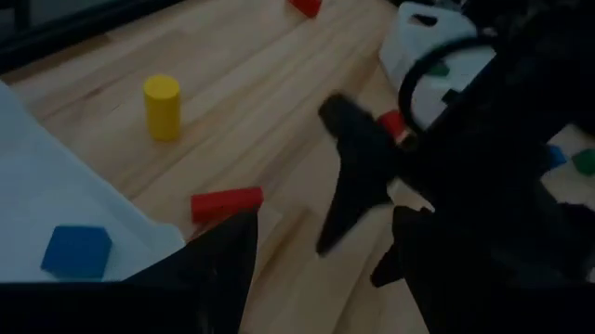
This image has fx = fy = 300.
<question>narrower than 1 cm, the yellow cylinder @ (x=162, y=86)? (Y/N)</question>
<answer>N.</answer>
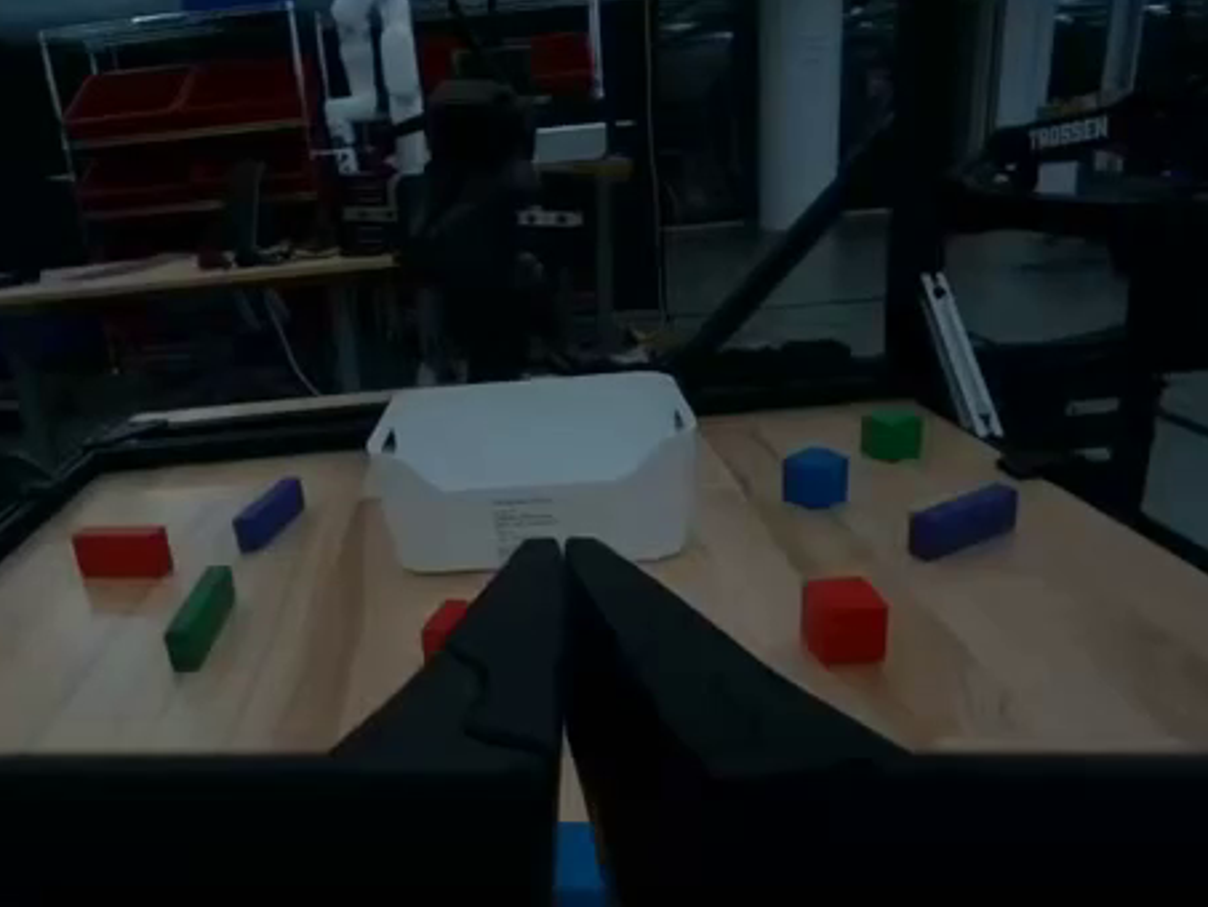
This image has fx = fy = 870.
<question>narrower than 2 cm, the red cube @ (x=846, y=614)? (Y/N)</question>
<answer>N.</answer>
